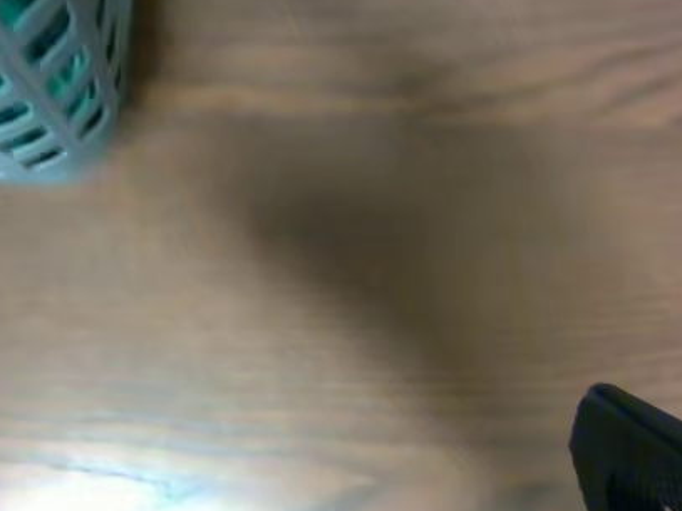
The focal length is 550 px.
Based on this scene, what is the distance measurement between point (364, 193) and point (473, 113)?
7.8 centimetres

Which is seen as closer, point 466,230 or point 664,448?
point 664,448

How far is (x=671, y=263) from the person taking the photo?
0.30 meters

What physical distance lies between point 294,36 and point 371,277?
143mm

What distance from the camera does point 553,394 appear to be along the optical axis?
27.9 centimetres

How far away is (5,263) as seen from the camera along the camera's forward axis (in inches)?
9.93

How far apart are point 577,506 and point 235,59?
282 mm

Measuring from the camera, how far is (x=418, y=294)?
28.0 centimetres

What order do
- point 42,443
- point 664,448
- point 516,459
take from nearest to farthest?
point 664,448
point 42,443
point 516,459

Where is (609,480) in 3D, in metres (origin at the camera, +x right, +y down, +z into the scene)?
(0.042, 0.035, 0.092)

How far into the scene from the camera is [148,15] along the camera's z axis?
292 mm

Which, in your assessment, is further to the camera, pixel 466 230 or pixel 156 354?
pixel 466 230

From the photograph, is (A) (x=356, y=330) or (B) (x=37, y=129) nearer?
(B) (x=37, y=129)

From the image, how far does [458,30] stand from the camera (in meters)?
0.32

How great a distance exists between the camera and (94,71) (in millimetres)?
193

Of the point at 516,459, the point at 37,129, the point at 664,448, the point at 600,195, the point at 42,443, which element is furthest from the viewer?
the point at 600,195

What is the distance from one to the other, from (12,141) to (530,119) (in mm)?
258

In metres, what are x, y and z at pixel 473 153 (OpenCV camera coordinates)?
(0.070, -0.055, 0.301)

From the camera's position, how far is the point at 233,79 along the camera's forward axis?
291 millimetres

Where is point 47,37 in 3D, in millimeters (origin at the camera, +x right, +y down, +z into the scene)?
(-92, -69, 158)

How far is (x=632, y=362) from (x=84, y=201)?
28.7cm

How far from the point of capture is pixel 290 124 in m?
0.29

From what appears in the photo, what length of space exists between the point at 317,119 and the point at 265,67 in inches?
1.66
